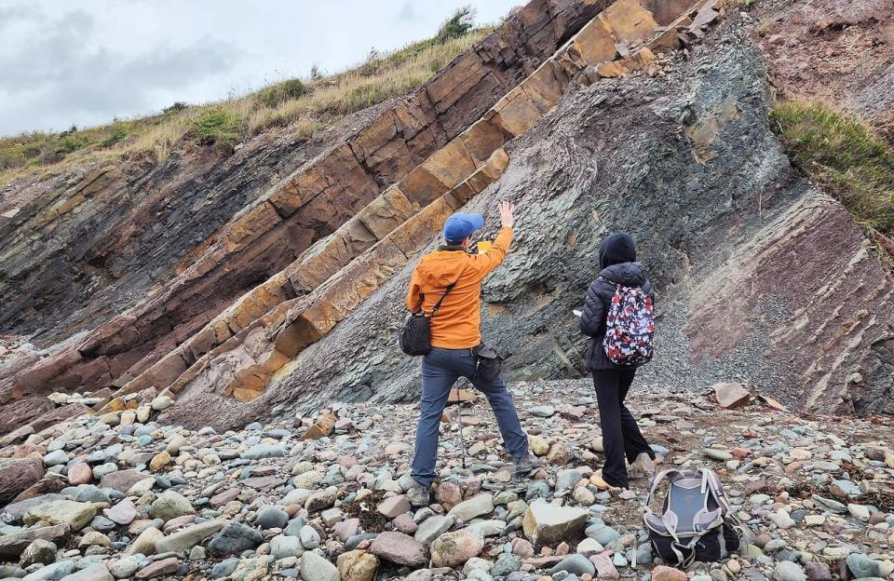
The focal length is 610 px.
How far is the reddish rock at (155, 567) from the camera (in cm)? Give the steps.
Edges: (135, 575), (180, 563)
Actual size ≈ 28.8 cm
Size in pixels = √((180 - 135)² + (575 - 563)²) = 47 px
Distance = focal length · actual size / size in pixels = 610 · 28.8 / 47 = 373.8 cm
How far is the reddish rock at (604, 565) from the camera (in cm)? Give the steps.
Edges: (598, 553), (610, 580)
Actual size ≈ 15.5 cm
Size in pixels = √((610 - 598)² + (580 - 553)²) = 30 px
Distance = focal length · actual size / size in pixels = 610 · 15.5 / 30 = 315.2 cm
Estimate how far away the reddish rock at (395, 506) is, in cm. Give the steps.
Edges: (377, 511), (407, 499)
Actual size ≈ 22.3 cm
Size in pixels = √((407 - 377)² + (511 - 499)²) = 32 px
Distance = focal length · actual size / size in pixels = 610 · 22.3 / 32 = 425.1 cm
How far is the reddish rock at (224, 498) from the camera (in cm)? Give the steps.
Edges: (210, 504), (240, 490)
Actual size ≈ 27.2 cm
Size in pixels = √((240 - 210)² + (504 - 490)²) = 33 px
Distance = focal length · actual size / size in pixels = 610 · 27.2 / 33 = 502.8 cm
